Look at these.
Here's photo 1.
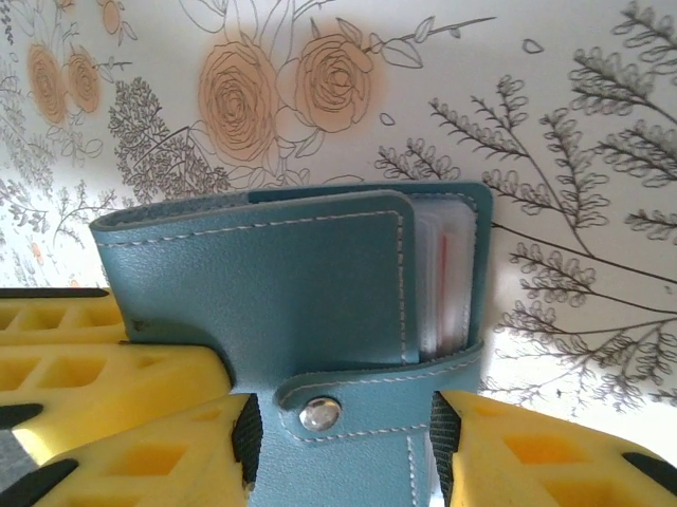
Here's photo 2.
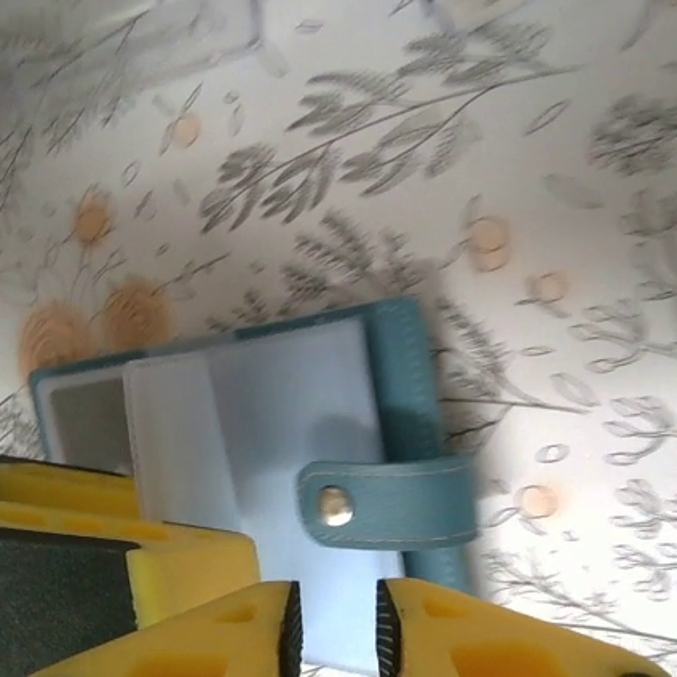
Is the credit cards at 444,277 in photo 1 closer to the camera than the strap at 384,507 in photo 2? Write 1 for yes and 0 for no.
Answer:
1
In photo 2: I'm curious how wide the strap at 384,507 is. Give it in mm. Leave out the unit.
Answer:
21
